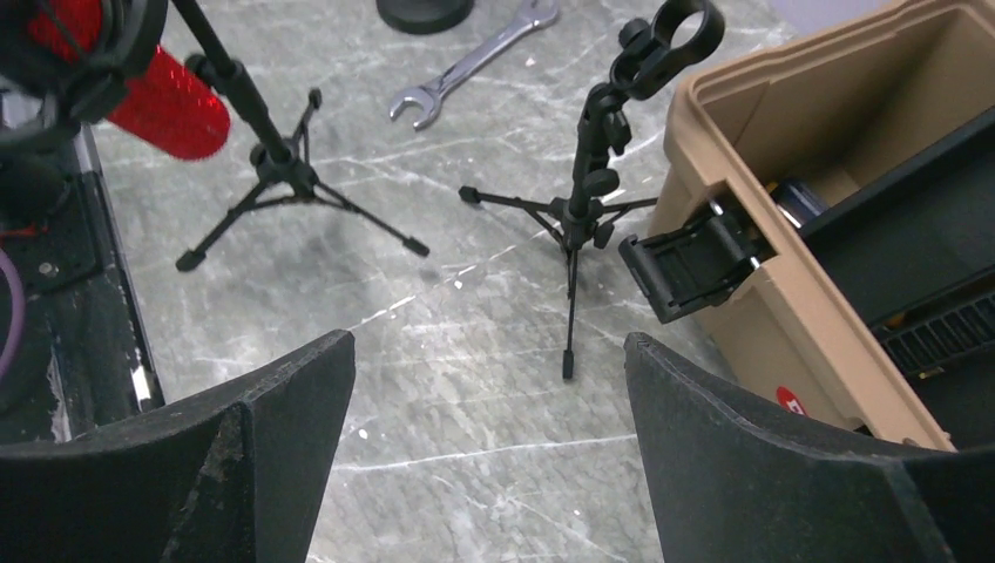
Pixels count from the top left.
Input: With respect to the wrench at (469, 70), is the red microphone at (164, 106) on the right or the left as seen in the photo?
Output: left
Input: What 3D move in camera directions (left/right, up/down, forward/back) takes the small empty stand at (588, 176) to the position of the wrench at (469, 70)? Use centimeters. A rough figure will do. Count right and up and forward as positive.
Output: [-9, +15, +22]
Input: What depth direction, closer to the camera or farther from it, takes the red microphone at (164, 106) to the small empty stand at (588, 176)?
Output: farther
